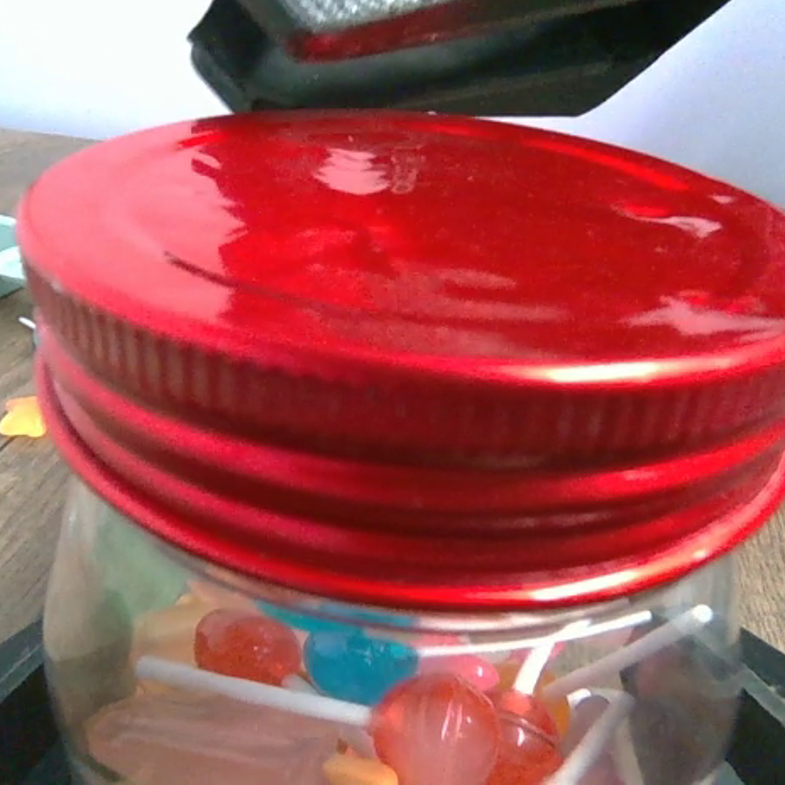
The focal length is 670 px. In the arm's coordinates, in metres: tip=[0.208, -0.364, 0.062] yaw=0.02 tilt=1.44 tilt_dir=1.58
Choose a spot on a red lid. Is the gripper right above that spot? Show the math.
Red lid: pixel (403, 361)
Where the gripper would land: (378, 626)
Offset right in the picture: about -0.005 m (measured in the arm's xy plane; from this camera angle, the point appears right of the landing spot)
Offset up in the picture: about -0.029 m (measured in the arm's xy plane; from this camera angle, the point appears above the landing spot)
Picture right, in the arm's axes = (cos(yaw), sin(yaw)) = (cos(0.02), sin(0.02)) = (1.000, 0.020)
Picture up, in the arm's axes = (-sin(yaw), cos(yaw)) = (-0.020, 1.000)
Move = offset right * picture right + offset up * picture up = -0.005 * (1.000, 0.020) + (-0.029) * (-0.020, 1.000) = (-0.004, -0.029) m
Goal = tip + move = (0.208, -0.364) + (-0.004, -0.029) = (0.204, -0.393) m
Length of the move = sqrt((-0.004)^2 + (-0.029)^2) = 0.029 m
Lined up (within 0.02 m)? 0.029 >= 0.02, so no
